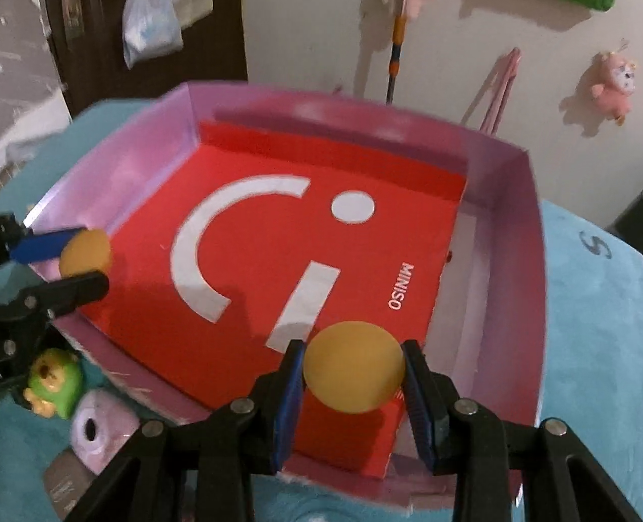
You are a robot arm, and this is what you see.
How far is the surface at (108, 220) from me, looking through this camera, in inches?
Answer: approximately 9 in
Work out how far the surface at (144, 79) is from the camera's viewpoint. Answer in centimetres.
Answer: approximately 75 cm
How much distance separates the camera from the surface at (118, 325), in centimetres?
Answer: approximately 17 cm
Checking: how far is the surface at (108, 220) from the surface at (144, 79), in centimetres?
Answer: approximately 86 cm
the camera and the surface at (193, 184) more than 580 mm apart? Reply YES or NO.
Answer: NO
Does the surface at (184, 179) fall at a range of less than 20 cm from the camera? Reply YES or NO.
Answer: NO
